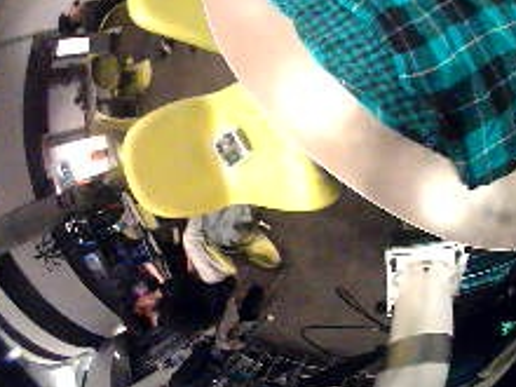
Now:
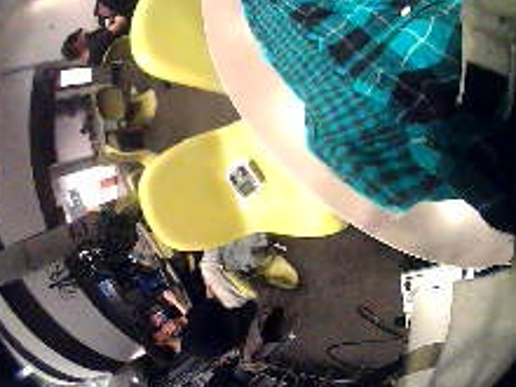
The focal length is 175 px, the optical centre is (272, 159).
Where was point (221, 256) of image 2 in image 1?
[204, 229]
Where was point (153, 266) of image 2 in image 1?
[136, 236]
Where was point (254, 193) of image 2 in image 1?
[240, 162]
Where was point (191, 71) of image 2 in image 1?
[185, 28]
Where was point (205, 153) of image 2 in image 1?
[191, 117]
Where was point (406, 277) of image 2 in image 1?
[392, 254]
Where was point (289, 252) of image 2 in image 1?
[272, 231]
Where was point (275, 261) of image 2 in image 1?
[258, 239]
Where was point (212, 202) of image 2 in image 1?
[196, 169]
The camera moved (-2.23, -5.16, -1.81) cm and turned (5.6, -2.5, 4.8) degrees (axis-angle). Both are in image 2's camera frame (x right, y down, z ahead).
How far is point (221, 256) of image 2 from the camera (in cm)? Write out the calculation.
Same point in image 1: (204, 229)
Lens distortion: too large to triangulate
Depth ≈ 116.5 cm
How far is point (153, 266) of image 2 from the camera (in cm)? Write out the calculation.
Same point in image 1: (136, 236)
Lens distortion: too large to triangulate
Depth ≈ 109.3 cm
